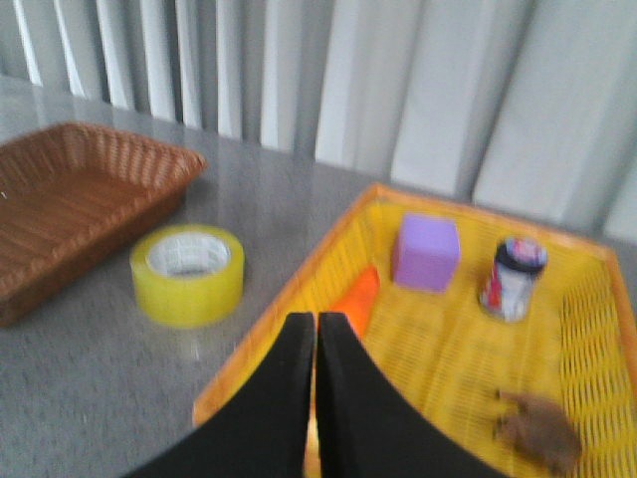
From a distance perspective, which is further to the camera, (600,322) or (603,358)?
(600,322)

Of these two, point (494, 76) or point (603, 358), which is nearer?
point (603, 358)

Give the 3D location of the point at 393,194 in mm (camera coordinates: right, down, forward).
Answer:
(96, -40, 596)

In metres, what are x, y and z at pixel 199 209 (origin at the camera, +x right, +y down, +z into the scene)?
(-0.151, -0.023, 0.639)

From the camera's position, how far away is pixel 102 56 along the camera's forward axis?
85.3 cm

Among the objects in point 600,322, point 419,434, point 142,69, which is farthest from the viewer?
point 142,69

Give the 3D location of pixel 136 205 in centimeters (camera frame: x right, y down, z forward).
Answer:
(-18.9, -2.3, 52.1)

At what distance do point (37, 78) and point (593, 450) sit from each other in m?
0.959

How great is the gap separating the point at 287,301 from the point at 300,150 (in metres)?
0.470

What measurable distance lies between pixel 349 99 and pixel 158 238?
0.370 metres

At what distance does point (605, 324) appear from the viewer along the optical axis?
1.516ft

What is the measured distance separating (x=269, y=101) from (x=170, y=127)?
0.187 metres

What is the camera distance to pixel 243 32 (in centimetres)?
75.5

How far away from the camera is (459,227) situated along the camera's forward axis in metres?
0.578

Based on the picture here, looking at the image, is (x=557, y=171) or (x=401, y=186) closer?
(x=557, y=171)

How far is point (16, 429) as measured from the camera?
0.370 meters

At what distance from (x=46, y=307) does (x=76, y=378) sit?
0.098m

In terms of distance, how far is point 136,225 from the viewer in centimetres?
54.5

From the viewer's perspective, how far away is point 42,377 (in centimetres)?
41.0

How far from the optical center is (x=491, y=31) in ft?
1.985

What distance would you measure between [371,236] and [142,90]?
52.6cm

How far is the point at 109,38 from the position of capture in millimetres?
780

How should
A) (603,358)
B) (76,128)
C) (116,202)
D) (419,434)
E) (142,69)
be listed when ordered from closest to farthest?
(419,434) → (603,358) → (116,202) → (76,128) → (142,69)
